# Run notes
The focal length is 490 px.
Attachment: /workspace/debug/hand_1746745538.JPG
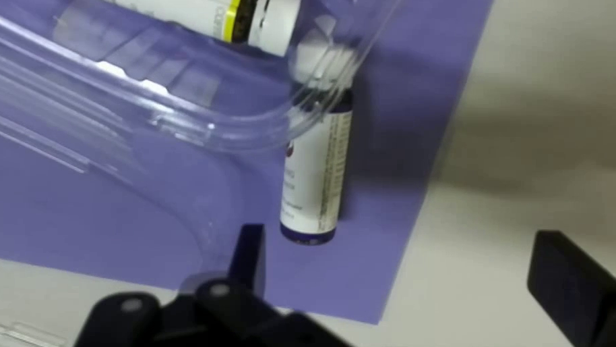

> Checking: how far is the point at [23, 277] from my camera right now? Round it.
23 centimetres
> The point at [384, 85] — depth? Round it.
20 centimetres
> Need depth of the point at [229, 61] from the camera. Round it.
20 centimetres
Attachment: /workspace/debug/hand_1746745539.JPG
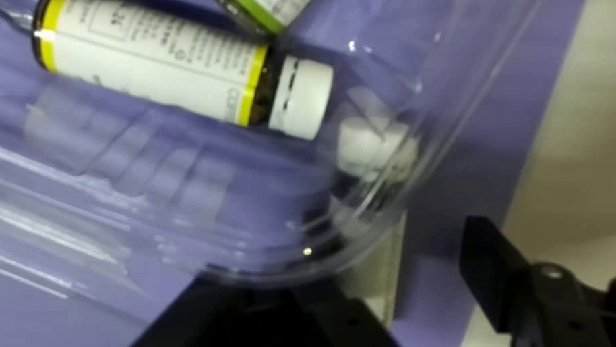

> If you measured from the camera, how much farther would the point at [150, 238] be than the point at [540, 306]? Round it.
7 centimetres
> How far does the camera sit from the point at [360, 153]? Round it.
15 centimetres
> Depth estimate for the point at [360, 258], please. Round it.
14 centimetres
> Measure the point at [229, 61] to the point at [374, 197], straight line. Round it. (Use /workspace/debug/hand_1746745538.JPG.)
9 centimetres
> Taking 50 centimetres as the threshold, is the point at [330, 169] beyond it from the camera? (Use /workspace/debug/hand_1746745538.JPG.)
no
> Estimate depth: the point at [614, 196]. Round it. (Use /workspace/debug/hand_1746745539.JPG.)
17 centimetres
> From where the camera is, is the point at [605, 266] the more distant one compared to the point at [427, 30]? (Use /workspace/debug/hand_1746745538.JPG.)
yes
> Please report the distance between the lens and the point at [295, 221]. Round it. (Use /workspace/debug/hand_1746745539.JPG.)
17 centimetres
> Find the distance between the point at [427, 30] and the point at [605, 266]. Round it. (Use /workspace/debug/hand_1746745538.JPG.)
15 centimetres
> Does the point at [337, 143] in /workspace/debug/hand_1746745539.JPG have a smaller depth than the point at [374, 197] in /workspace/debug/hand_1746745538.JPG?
yes
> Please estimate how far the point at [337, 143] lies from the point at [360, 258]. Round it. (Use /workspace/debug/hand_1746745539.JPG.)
4 centimetres
